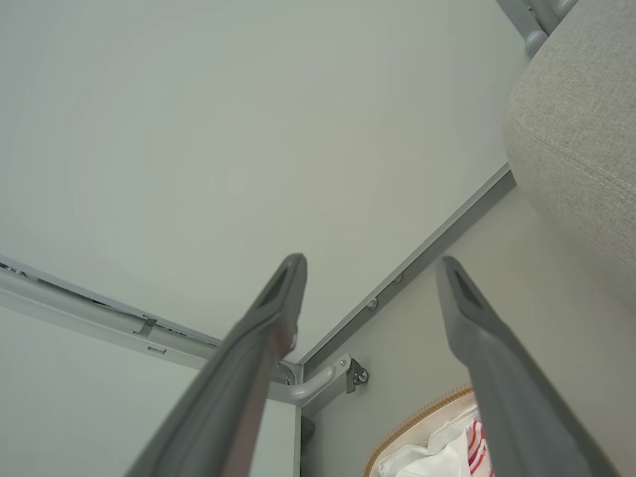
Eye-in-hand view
**Question:** Which one is deeper in the image, the point at (90, 251) or the point at (212, 104)?
**Answer:** the point at (90, 251)

**Question:** is the point at (359, 197) closer than 350 millimetres to the camera
**Answer:** no

**Question:** Compute the depth of the point at (434, 352) in camera coordinates.
**Answer:** around 651 millimetres

**Question:** Let me know the depth of the point at (353, 187).
**Answer:** around 656 millimetres

**Question:** Can you tell me whether the point at (194, 164) or the point at (262, 40) is closer to the camera?
**Answer:** the point at (262, 40)

